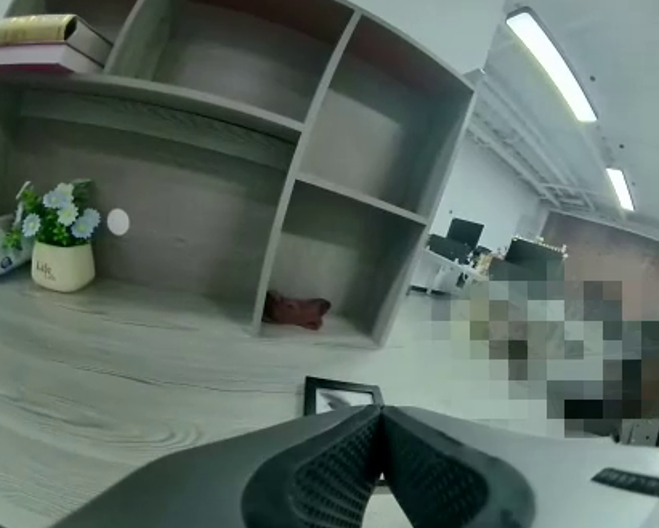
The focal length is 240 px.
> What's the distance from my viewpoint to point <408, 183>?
Around 1.7 ft.
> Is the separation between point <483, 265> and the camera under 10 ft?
Yes.
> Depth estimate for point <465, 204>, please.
Around 11.4 ft.
